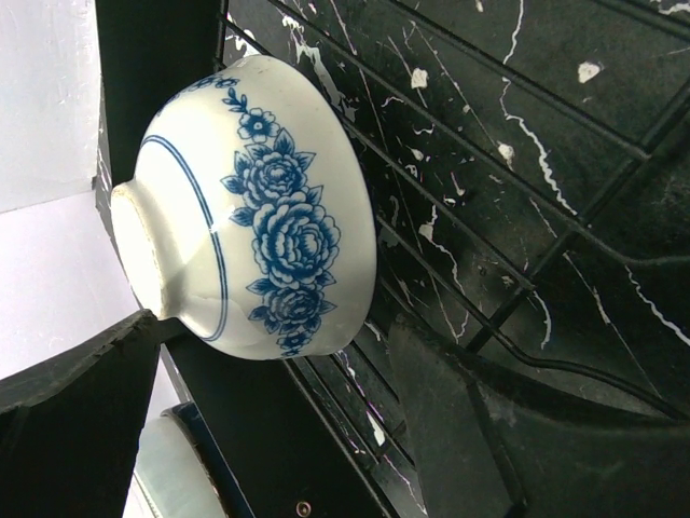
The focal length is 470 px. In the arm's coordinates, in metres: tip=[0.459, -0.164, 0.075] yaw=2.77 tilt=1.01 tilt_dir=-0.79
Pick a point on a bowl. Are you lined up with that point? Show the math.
Bowl: pixel (243, 220)
Going straight down, the gripper lands at: (273, 319)
Offset right in the picture ≈ -0.002 m
Offset up in the picture ≈ 0.036 m
Picture right, in the arm's axes = (cos(yaw), sin(yaw)) = (cos(2.77), sin(2.77)) = (-0.932, 0.363)
Picture up, in the arm's axes = (-sin(yaw), cos(yaw)) = (-0.363, -0.932)
Move = offset right × picture right + offset up × picture up = -0.002 × (-0.932, 0.363) + 0.036 × (-0.363, -0.932) = (-0.011, -0.034) m
New position = tip + move = (0.459, -0.164) + (-0.011, -0.034) = (0.448, -0.198) m
Length of the move = √((-0.011)² + (-0.034)²) = 0.036 m
Lined up (within 0.02 m)? 0.036 ≥ 0.02, so no
